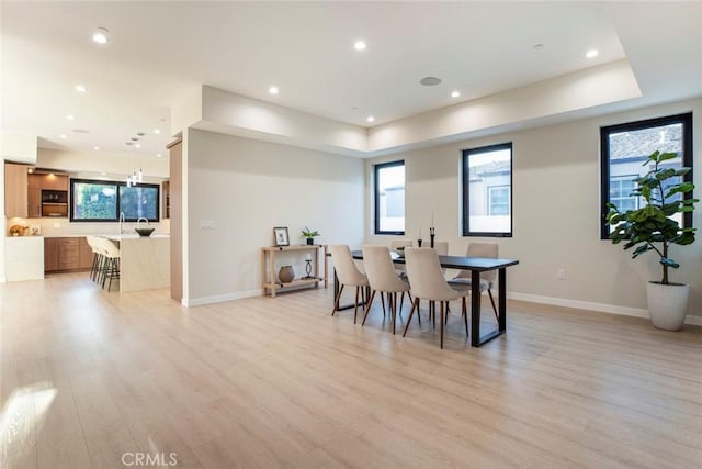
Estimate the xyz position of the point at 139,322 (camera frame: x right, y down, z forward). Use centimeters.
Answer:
(-251, 104, 430)

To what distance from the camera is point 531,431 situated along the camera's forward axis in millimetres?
2020

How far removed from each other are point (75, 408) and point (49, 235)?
8.36 meters

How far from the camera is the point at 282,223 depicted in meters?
6.26

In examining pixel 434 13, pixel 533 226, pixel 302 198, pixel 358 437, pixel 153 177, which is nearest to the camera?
pixel 358 437

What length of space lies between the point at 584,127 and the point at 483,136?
1.39m

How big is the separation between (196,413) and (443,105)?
522 cm

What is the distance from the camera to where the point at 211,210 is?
5355 mm

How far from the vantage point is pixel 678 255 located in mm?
4211

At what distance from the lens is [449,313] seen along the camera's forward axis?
15.4ft

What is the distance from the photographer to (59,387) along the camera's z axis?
102 inches

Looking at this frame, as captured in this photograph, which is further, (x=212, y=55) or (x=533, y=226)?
(x=533, y=226)

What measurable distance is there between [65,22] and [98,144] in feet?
18.2

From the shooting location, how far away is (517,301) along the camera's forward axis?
5387 mm

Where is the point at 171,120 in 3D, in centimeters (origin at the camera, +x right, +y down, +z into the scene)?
(-287, -183, 580)

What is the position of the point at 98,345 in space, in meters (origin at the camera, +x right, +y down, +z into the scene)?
(-2.43, 1.06, 3.48)

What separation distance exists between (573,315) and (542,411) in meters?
2.80

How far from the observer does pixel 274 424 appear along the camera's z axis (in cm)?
210

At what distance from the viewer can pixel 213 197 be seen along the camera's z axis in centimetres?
537

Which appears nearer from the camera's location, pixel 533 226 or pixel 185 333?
pixel 185 333

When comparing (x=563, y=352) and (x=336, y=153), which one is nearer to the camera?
(x=563, y=352)

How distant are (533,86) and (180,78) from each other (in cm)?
452

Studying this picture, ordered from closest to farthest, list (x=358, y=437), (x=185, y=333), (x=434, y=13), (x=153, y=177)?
(x=358, y=437) < (x=434, y=13) < (x=185, y=333) < (x=153, y=177)
